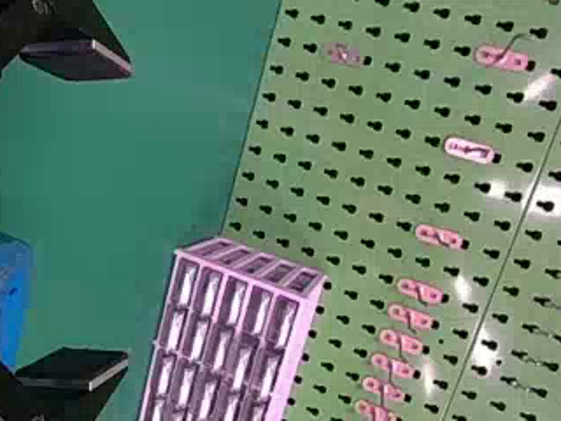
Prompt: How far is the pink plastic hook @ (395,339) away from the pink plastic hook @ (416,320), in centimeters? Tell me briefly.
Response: Looks like 5.3 cm.

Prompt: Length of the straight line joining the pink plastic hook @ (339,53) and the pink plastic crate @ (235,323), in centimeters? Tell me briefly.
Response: It's about 47.7 cm.

